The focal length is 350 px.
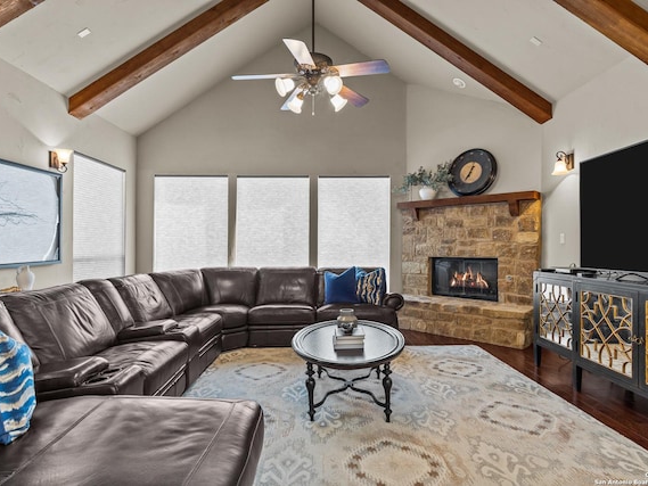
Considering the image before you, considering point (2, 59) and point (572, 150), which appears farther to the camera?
point (572, 150)

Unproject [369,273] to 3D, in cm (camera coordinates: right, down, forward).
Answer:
(56, 38, 427)

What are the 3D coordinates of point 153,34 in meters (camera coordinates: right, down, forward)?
(-1.83, -2.24, 3.75)

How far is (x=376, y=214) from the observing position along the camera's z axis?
17.5 ft

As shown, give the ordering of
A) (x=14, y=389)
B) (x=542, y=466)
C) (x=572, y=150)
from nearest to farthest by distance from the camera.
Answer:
(x=14, y=389) < (x=542, y=466) < (x=572, y=150)

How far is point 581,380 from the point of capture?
9.30 feet

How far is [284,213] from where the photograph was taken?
5.30 metres

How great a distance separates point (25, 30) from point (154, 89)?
1.63m

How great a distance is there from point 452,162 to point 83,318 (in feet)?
15.1

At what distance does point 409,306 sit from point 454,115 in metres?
2.77

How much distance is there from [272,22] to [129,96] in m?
2.13

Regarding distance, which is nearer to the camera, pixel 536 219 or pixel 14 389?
pixel 14 389

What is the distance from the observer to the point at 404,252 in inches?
205

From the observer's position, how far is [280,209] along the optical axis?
5.30 metres

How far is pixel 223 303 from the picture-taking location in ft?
14.5

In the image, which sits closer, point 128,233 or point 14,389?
point 14,389

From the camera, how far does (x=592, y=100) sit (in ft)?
10.9

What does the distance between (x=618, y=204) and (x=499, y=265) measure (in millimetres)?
1764

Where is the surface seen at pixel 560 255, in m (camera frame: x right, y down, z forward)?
(2.68, 0.14, 3.87)

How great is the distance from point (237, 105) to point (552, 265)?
4.82 m

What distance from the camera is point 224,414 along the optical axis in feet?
4.75

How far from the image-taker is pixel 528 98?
392 centimetres

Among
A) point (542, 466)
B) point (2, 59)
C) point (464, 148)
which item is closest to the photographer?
point (542, 466)
